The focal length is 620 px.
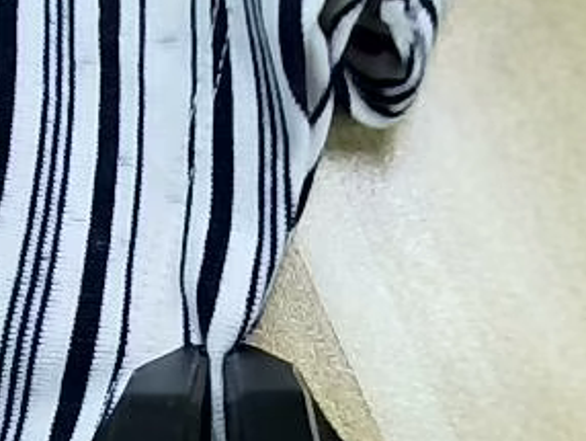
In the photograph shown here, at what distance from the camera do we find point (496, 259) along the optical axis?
4.05 inches

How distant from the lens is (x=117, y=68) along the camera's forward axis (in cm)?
10.7

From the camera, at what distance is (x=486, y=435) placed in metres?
0.103

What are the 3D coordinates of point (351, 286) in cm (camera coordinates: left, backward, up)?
(-0.9, -9.9, -1.0)

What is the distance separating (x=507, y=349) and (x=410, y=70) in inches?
1.90

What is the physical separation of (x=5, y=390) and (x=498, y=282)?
0.084m

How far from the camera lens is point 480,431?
104 millimetres

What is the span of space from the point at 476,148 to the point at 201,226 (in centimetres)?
4.8

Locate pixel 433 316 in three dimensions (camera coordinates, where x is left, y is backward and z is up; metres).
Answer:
(-0.024, -0.109, -0.017)

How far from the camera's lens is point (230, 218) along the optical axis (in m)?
0.098

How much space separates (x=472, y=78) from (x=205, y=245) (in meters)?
0.052

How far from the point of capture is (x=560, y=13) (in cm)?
11.8

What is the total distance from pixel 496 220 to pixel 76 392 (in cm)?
7.6

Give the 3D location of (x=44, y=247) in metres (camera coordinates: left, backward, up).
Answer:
(0.041, -0.100, -0.004)

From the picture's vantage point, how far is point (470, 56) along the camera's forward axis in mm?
112

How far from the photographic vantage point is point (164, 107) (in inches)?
4.11

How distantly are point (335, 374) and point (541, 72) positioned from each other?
6.1cm

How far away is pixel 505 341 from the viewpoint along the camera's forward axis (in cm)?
10.8
